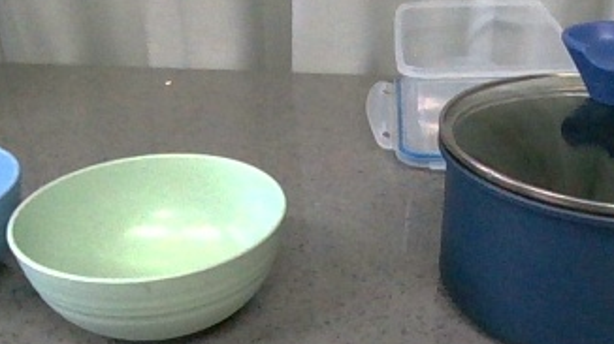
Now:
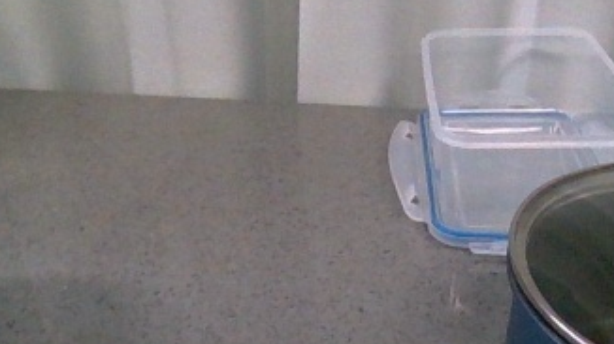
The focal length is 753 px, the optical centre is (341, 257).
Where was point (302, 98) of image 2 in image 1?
[295, 69]
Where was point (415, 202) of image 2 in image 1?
[386, 135]
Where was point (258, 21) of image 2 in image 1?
[258, 1]
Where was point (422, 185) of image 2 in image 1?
[393, 124]
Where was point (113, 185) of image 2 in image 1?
[131, 130]
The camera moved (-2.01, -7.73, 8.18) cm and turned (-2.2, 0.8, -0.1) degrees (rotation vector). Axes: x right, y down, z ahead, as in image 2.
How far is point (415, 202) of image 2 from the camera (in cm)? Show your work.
Match in image 1: (386, 135)
Lens distortion: small
Without the rotation = (386, 135) rotated by (2.2, -0.8, 0.1) degrees = (376, 105)
Disparity in y = 105 - 202 = -97 px
Pixels from centre = 105 - 257 = -152 px
Depth = (focal length * move down - pixels from centre * move ahead) / disparity = (753 * (-7.73) - (-152) * 8.18) / (-97) = (-5820.69 - (-1243.36)) / (-97) = -4577.33 / (-97) = 47.2 cm
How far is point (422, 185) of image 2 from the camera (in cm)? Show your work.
Match in image 1: (393, 124)
Lens distortion: small
Without the rotation = (393, 124) rotated by (2.2, -0.8, 0.1) degrees = (383, 94)
Disparity in y = 94 - 185 = -91 px
Pixels from centre = 94 - 257 = -163 px
Depth = (focal length * move down - pixels from centre * move ahead) / disparity = (753 * (-7.73) - (-163) * 8.18) / (-91) = (-5820.69 - (-1333.34)) / (-91) = -4487.35 / (-91) = 49.3 cm
